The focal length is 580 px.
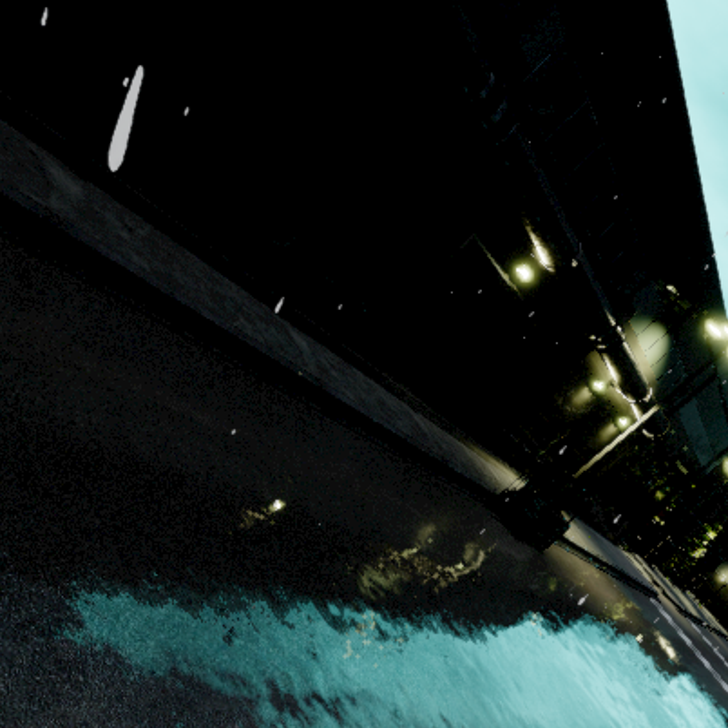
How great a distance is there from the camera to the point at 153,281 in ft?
26.4

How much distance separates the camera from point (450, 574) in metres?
9.40

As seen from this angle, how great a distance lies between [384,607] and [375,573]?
56 cm

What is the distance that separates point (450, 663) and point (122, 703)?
4.67 m

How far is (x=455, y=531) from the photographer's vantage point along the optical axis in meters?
11.5

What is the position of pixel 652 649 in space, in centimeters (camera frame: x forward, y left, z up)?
(1972, -1030, -1019)

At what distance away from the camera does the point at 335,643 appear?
556 centimetres

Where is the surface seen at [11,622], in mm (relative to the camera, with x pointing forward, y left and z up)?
(3388, 1962, -1459)

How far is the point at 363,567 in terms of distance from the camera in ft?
23.6

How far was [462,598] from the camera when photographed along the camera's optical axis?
9045mm

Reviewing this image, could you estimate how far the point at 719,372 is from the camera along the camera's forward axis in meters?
26.8

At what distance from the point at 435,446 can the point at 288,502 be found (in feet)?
27.2

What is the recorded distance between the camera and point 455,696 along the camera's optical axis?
21.5 ft

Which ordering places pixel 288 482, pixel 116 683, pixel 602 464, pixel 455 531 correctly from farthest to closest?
pixel 602 464, pixel 455 531, pixel 288 482, pixel 116 683

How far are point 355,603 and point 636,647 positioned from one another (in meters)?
15.5

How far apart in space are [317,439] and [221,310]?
2.57 m

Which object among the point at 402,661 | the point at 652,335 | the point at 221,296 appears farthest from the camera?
the point at 652,335

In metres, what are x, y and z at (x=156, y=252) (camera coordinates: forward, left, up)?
(9.14, 3.13, 1.67)

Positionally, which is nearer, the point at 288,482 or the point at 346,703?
the point at 346,703

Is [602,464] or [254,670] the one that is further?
[602,464]

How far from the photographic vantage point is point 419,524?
10099 millimetres

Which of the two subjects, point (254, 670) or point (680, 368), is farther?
point (680, 368)

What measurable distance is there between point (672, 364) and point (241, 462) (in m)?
23.9
